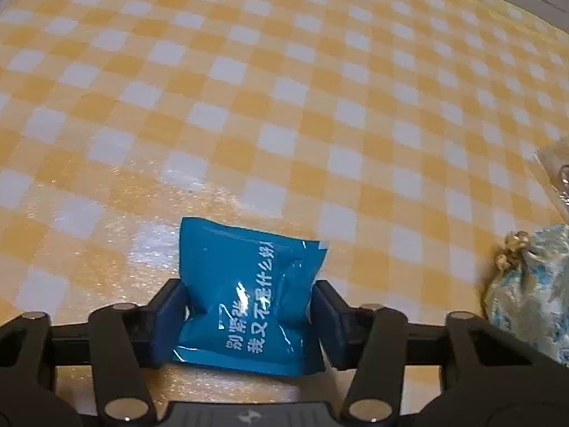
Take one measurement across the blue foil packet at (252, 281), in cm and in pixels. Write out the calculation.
Actual span ≈ 5.3 cm
Endpoints: (248, 371), (255, 231)
Span in the image = sqrt((255 - 248)^2 + (371 - 231)^2) = 140 px
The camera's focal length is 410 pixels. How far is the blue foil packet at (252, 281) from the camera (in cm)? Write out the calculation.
Distance = focal length * actual span / span in the image = 410 * 5.3 / 140 = 15.5 cm
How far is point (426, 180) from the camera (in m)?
0.231
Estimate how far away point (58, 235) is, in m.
0.170
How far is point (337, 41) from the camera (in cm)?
28.1
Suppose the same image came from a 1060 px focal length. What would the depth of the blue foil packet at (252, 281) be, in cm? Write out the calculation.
Distance = focal length * actual span / span in the image = 1060 * 5.3 / 140 = 40.1 cm
